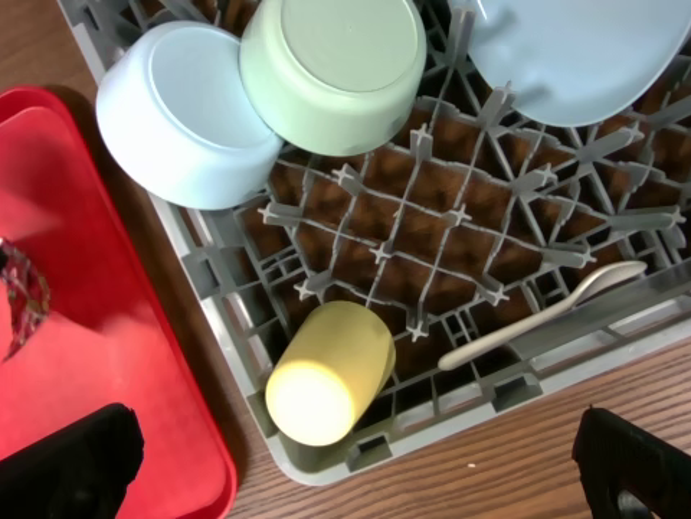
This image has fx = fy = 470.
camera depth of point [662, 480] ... 7 centimeters
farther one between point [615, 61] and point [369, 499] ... point [369, 499]
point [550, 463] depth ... 36 centimeters
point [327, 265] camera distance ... 37 centimeters
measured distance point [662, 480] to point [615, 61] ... 23 centimeters
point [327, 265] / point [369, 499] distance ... 20 centimeters
